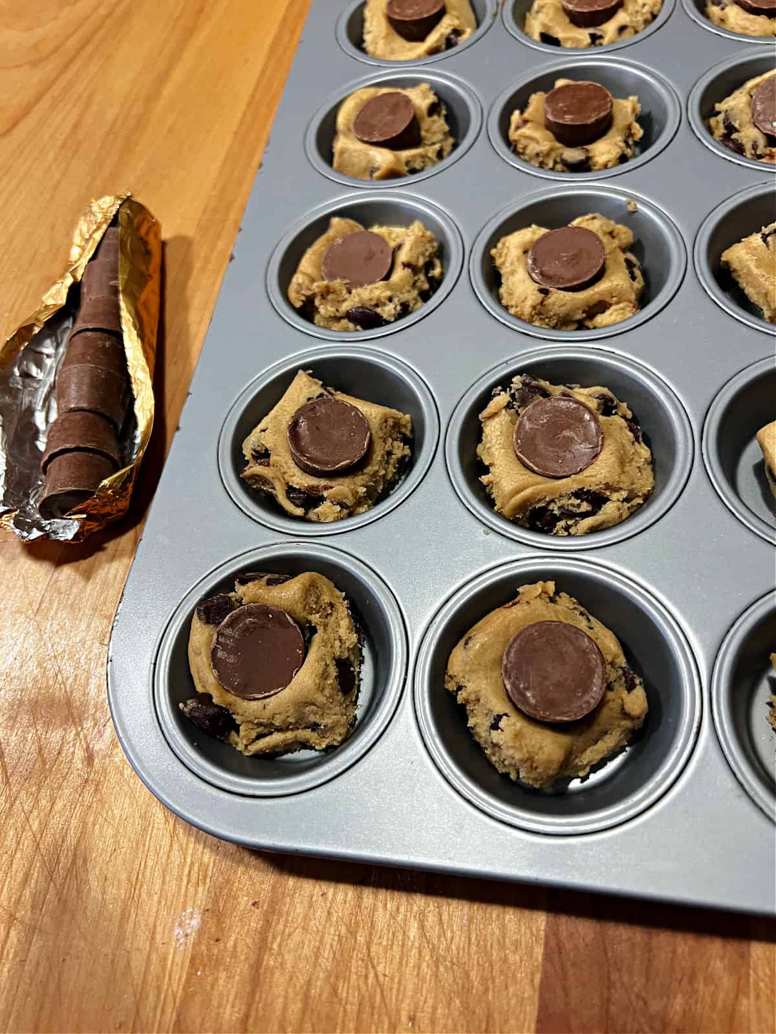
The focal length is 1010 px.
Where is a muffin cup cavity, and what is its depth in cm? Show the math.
Pixel: (615, 773)
Edges: (417, 670), (696, 728)
Size in the image = √((696 − 417)² + (728 − 670)²) = 285 px
Real size ≈ 5.4 cm
Distance = focal length × real size ÷ size in the image = 1010 × 5.4 ÷ 285 = 19.1 cm
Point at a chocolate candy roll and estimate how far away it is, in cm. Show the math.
Pixel: (81, 437)
Edges: (46, 439), (115, 437)
Size in the image = √((115 − 46)² + (439 − 437)²) = 69 px
Real size ≈ 1.6 cm
Distance = focal length × real size ÷ size in the image = 1010 × 1.6 ÷ 69 = 23.4 cm
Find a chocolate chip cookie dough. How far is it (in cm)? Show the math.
Pixel: (546, 687)
Edges: (486, 614), (604, 759)
Size in the image = √((604 − 486)² + (759 − 614)²) = 187 px
Real size ≈ 3.5 cm
Distance = focal length × real size ÷ size in the image = 1010 × 3.5 ÷ 187 = 18.9 cm
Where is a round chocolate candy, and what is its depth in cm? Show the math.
Pixel: (553, 672)
Edges: (507, 643), (600, 701)
Size in the image = √((600 − 507)² + (701 − 643)²) = 110 px
Real size ≈ 2.0 cm
Distance = focal length × real size ÷ size in the image = 1010 × 2.0 ÷ 110 = 18.4 cm
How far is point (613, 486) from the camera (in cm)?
20.5
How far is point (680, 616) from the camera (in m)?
0.189
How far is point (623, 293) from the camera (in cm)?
22.7
